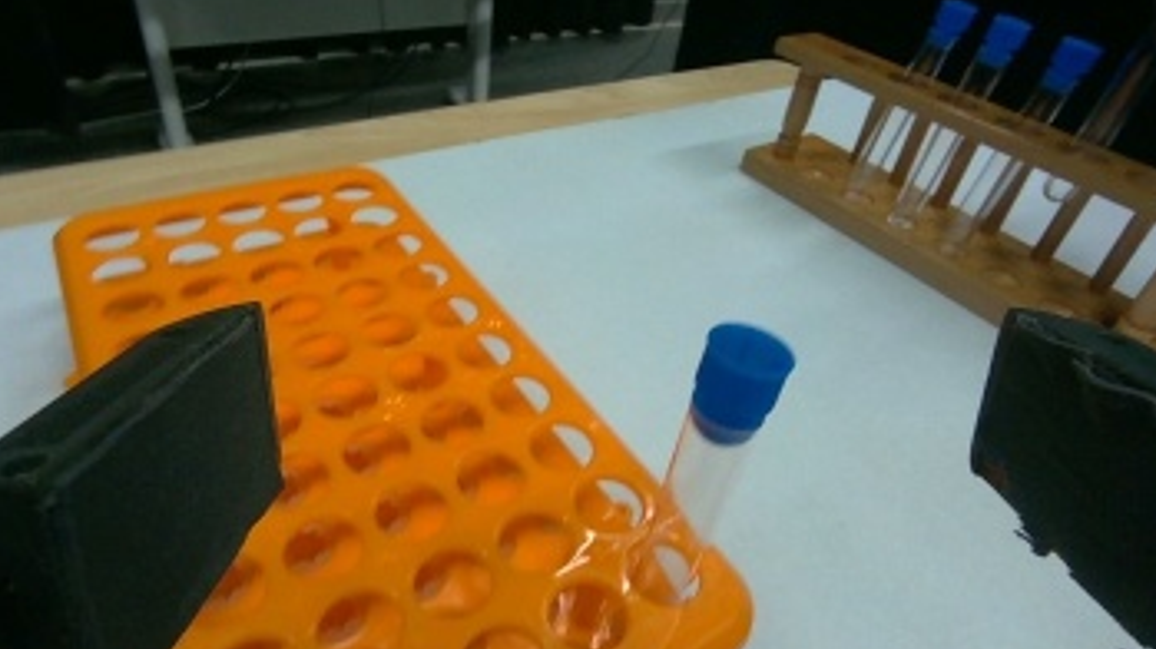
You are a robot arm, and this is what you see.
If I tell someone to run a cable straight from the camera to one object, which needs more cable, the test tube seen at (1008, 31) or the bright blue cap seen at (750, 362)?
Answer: The test tube.
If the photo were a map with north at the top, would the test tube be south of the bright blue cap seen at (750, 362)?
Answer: No.
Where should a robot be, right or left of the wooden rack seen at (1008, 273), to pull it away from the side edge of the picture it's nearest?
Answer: Left.
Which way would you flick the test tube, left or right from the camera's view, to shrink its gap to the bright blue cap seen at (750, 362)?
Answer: Left.
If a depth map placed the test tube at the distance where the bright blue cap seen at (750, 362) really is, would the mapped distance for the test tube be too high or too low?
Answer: Too low.
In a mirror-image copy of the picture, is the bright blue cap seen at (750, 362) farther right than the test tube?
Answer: Yes.
